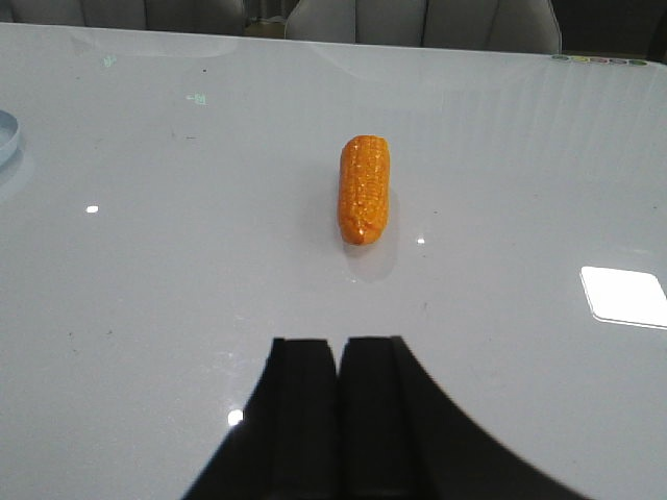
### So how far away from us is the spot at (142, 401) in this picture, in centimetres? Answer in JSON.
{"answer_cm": 28.1}

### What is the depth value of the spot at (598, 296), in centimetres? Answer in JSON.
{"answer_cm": 35.6}

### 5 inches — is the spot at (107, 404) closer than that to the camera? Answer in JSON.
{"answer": false}

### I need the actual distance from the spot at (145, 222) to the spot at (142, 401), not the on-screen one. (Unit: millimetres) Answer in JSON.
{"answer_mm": 177}

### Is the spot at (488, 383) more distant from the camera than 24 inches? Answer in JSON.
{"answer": false}

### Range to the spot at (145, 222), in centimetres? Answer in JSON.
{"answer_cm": 41.8}

